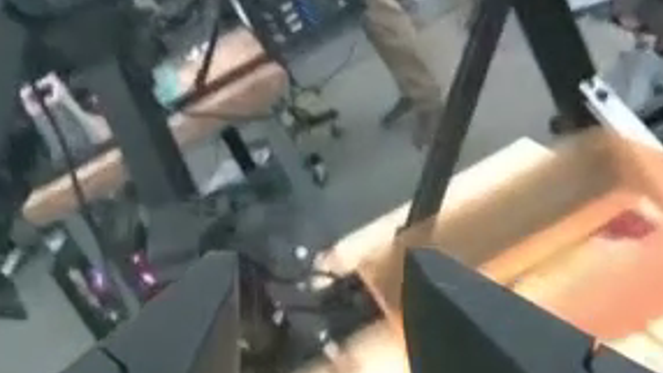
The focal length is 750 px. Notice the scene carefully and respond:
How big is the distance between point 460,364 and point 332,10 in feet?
6.913

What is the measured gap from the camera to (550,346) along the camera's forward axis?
7.7 centimetres

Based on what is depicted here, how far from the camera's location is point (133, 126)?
627 mm

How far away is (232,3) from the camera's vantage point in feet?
7.126

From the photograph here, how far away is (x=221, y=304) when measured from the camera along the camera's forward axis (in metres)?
0.085

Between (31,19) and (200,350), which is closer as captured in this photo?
(200,350)

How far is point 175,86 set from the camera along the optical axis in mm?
2155

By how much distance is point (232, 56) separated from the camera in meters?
2.158

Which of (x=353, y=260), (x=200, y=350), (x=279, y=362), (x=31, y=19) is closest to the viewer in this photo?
(x=200, y=350)

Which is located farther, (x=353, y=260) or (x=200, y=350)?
(x=353, y=260)

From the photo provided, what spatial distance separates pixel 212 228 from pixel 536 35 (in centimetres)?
33.4

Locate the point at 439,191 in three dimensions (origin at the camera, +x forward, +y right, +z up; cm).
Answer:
(69.9, 9.6, -0.4)

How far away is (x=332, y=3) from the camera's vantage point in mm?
2121

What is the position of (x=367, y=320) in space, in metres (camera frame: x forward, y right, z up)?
(0.728, 0.032, -0.127)

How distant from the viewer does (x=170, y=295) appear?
0.287 ft

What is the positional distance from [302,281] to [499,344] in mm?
707

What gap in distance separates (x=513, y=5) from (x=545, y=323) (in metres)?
0.626

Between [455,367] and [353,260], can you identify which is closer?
[455,367]

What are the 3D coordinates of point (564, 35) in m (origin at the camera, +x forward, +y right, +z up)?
(0.683, 0.205, 0.134)

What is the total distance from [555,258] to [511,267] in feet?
0.129

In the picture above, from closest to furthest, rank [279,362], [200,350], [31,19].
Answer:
[200,350] < [31,19] < [279,362]

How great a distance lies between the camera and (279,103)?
1.986m

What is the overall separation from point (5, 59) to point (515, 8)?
428 mm
